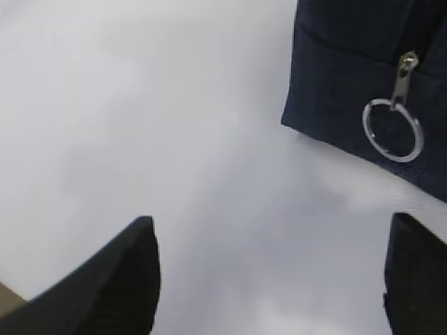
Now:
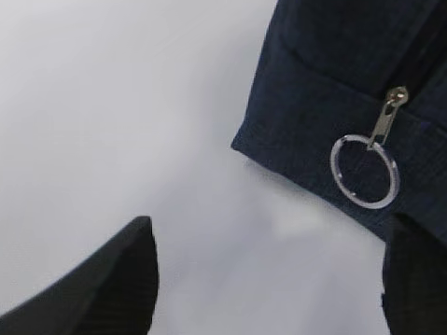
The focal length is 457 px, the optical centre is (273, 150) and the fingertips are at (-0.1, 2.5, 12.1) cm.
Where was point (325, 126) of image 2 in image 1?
[353, 94]
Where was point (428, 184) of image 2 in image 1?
out of view
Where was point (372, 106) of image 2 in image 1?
[388, 72]
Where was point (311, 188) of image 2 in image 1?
[353, 151]
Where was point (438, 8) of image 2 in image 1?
out of view
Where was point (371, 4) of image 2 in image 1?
out of view
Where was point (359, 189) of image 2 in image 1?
[394, 146]
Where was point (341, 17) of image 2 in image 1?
out of view
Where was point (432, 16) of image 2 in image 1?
out of view
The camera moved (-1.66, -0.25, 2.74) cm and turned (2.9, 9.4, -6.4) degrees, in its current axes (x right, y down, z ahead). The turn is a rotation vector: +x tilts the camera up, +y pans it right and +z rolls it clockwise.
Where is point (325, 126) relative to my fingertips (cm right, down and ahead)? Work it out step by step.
Same point in image 1: (353, 94)
Lens distortion: small
Corrected for the turn = (353, 94) rotated by (-2.9, -9.4, 6.4) degrees = (281, 123)
Disparity in x = 281 - 325 = -44 px
Pixels from centre = 281 - 273 = 8 px
Depth = (focal length · move right - pixels from centre · move ahead) / disparity = (457 · (-1.66) - 8 · 2.74) / (-44) = (-758.62 - 21.92) / (-44) = -780.54 / (-44) = 17.7 cm
Right of the camera = (x - centre x) · depth / focal length = (325 - 273) · 17.7 / 457 = 2.0 cm
Down from the camera = (y - centre y) · depth / focal length = (126 - 150) · 17.7 / 457 = -0.9 cm
Offset = (right, down, depth) - fingertips = (2.0, -0.9, 17.7) - (-0.1, 2.5, 12.1) = (2.1, -3.4, 5.6) cm
Between the fingers? no
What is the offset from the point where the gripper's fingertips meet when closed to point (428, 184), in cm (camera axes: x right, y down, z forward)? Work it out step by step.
Same point in image 1: out of view, so can't triangulate
Depth by eye ≈ 17.5 cm
Right of the camera = (x - centre x) · depth / focal length = (428 - 273) · 17.5 / 457 = 5.9 cm
Down from the camera = (y - centre y) · depth / focal length = (184 - 150) · 17.5 / 457 = 1.3 cm
Offset = (right, down, depth) - fingertips = (5.9, 1.3, 17.5) - (-0.1, 2.5, 12.1) = (6.0, -1.2, 5.4) cm
Between the fingers? no
